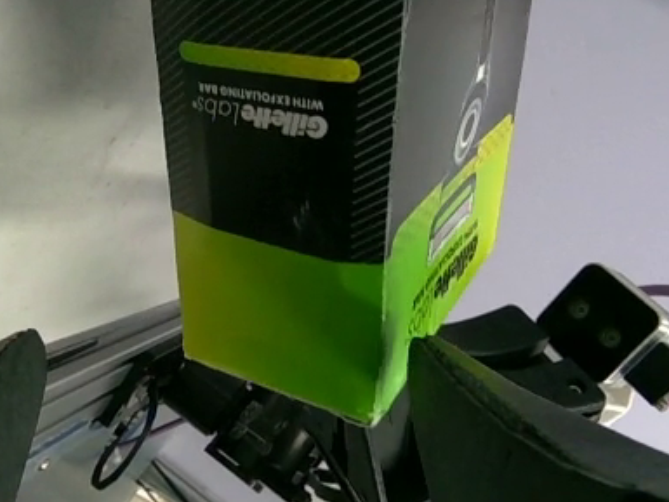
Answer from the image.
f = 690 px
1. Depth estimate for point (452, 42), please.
I'd say 143 mm.
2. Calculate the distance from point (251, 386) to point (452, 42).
It comes to 465 mm.
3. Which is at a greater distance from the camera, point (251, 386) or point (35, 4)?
Point (251, 386) is the more distant one.
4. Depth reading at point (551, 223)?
It's roughly 839 mm from the lens.
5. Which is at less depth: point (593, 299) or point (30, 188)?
It's point (30, 188).
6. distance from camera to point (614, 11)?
It's 810 mm away.
